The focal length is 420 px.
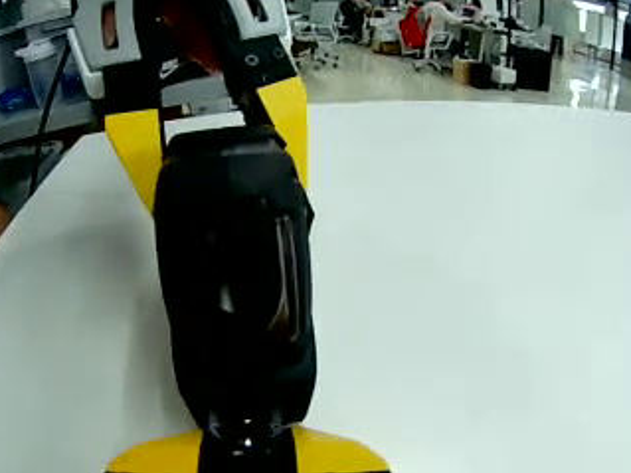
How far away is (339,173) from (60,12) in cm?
104.6

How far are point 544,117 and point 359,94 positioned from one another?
3380 millimetres

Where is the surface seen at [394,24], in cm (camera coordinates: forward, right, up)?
(506.7, 114.6, 281.0)

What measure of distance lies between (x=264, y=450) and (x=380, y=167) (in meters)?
0.253

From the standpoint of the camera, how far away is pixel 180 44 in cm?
18.1

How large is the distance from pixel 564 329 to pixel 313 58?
5086 mm

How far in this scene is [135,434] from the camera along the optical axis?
0.407ft

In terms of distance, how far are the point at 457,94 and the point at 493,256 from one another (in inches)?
161.64

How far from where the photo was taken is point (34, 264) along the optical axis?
0.680 feet

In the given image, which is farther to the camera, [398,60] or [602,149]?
[398,60]

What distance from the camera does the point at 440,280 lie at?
0.667ft

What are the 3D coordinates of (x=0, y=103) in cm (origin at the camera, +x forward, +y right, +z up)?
(87.9, -85.7, 37.6)

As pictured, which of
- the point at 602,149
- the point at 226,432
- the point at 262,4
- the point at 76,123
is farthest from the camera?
the point at 76,123

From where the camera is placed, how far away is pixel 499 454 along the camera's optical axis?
121 mm

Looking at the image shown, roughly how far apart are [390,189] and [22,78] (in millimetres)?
1186

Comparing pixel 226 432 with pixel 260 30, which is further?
pixel 260 30

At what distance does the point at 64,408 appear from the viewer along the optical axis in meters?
0.128

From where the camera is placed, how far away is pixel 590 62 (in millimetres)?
4594

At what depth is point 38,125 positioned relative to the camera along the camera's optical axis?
834 mm

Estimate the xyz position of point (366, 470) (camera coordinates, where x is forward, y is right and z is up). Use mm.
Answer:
(83, 13, -52)

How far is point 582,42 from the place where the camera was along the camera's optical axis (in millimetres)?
4606

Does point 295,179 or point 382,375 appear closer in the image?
point 295,179

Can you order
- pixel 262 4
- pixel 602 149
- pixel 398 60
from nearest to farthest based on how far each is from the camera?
1. pixel 262 4
2. pixel 602 149
3. pixel 398 60
